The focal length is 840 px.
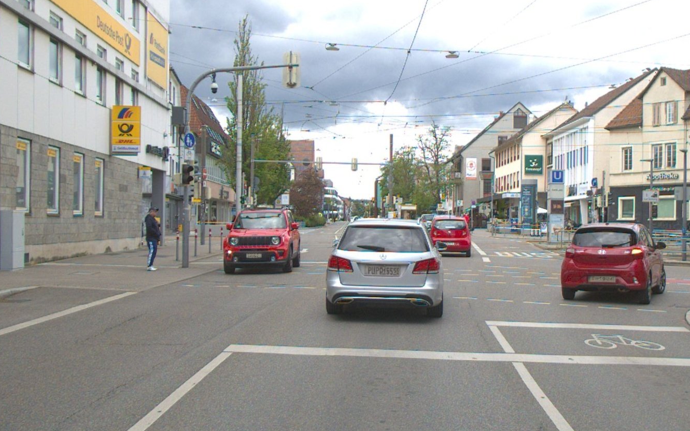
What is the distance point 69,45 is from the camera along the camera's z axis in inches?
1032

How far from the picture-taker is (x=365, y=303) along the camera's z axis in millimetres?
11931

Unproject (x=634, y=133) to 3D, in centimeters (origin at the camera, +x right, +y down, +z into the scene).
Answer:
(2321, -624, 6594)

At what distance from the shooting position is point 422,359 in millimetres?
9142

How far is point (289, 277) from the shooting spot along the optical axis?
67.7 feet

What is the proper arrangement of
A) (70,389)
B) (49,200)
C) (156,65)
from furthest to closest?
(156,65), (49,200), (70,389)

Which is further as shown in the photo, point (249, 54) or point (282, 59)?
point (249, 54)

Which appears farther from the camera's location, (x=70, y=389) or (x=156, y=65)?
(x=156, y=65)

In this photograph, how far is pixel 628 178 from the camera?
66380mm

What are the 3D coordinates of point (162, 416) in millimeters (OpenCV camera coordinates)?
(-1376, 1450, 6404)

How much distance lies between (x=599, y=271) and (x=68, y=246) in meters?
17.4

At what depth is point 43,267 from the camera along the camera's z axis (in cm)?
2312

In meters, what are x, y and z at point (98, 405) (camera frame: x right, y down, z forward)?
(-1.96, 1.44, 6.79)

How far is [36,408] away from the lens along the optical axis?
22.1ft

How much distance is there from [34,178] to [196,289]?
27.1 ft

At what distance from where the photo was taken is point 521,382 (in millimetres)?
8070

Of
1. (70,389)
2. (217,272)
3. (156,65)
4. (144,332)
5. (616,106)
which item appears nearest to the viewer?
(70,389)

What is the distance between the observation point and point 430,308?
468 inches

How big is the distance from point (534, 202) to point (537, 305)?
60.7 m

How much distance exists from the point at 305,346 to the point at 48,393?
3.49 metres

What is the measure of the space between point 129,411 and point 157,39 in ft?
109

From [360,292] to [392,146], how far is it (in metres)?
57.5

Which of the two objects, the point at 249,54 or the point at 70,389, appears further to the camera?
the point at 249,54
